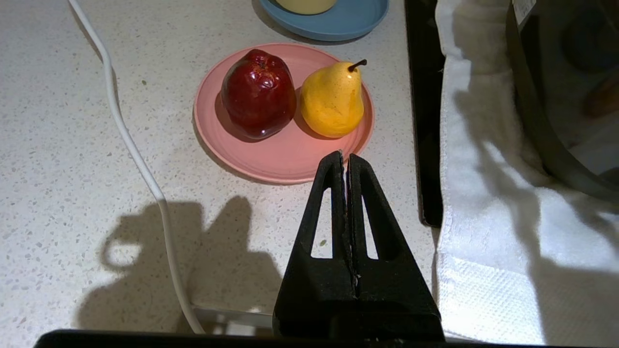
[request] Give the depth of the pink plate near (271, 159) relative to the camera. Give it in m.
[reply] 0.350 m
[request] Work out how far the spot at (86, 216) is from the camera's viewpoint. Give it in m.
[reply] 0.297 m
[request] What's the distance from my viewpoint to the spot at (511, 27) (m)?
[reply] 0.431 m
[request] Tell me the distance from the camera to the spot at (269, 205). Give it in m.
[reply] 0.328 m
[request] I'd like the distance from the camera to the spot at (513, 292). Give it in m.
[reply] 0.313 m
